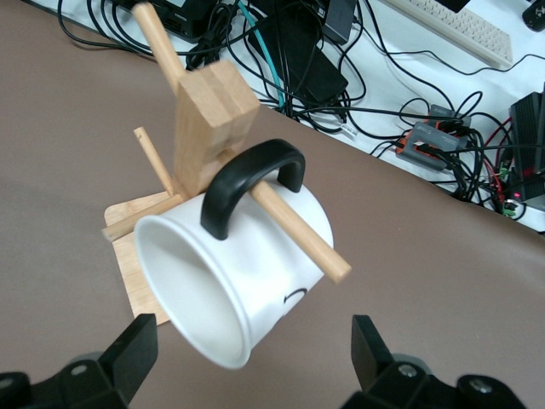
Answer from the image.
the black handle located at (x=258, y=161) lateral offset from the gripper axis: right: 3 mm
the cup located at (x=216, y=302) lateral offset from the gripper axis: left: 28 mm
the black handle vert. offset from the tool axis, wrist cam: up: 84 mm
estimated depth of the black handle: 147 mm
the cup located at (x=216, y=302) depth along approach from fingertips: 52 mm
